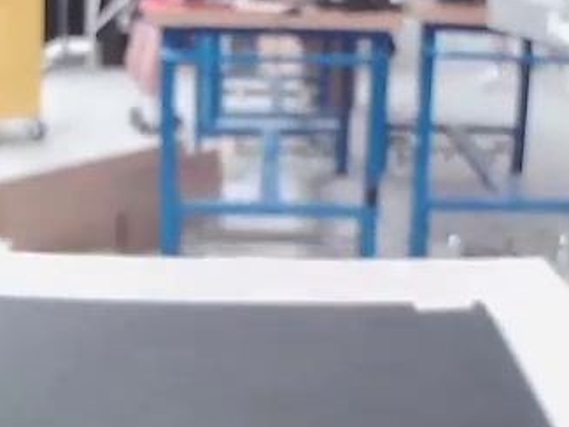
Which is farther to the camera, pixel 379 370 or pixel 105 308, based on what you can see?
pixel 105 308

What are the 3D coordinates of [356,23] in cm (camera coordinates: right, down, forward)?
(22.0, -58.2, 292.4)

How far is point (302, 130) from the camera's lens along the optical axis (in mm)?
4601

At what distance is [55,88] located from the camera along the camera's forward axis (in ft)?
22.232

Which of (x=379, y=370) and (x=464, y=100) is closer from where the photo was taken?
(x=379, y=370)

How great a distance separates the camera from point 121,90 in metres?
6.729

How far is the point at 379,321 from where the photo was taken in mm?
987

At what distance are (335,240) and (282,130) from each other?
113.9 centimetres

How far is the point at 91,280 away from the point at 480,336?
0.444m

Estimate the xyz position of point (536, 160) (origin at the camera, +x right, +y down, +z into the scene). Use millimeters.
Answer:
(1296, -266, 4835)

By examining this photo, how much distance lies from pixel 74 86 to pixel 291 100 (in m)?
2.278

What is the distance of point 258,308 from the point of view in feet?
3.338

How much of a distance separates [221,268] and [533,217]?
3011 millimetres

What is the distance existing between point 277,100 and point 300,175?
2.091ft

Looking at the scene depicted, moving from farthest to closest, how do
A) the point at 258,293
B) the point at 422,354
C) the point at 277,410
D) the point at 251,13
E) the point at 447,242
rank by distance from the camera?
the point at 447,242
the point at 251,13
the point at 258,293
the point at 422,354
the point at 277,410

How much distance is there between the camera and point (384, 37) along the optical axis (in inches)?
119.76

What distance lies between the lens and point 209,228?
3.617 m

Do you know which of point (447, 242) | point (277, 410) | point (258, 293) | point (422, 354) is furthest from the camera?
point (447, 242)

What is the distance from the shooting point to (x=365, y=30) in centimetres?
295.3

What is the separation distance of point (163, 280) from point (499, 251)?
2594 millimetres

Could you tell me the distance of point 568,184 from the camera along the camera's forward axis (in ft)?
14.327

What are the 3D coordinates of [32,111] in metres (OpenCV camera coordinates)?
(-1.397, -0.557, 5.184)
